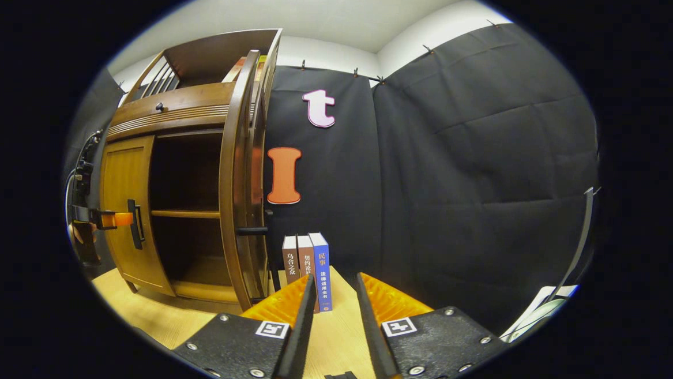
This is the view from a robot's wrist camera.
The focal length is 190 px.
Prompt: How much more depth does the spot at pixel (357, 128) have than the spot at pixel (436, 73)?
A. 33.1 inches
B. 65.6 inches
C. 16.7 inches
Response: C.

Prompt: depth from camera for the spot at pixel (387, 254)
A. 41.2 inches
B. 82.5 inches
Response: A.

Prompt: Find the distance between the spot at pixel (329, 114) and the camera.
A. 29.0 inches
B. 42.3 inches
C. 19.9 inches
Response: B.

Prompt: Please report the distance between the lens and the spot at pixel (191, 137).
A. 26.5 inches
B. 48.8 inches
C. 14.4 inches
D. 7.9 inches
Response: C.

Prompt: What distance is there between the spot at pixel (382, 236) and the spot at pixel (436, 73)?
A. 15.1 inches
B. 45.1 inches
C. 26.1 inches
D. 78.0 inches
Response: B.

